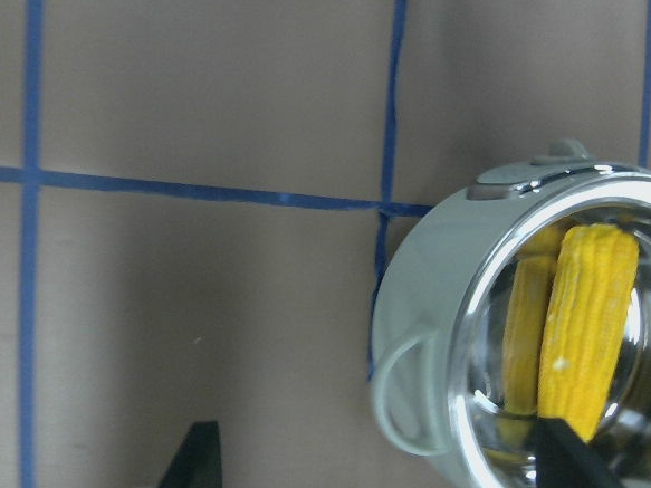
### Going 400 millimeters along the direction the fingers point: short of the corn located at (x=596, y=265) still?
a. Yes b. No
b

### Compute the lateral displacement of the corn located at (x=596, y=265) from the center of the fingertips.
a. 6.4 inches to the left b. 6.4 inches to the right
b

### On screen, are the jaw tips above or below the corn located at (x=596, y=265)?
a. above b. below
b

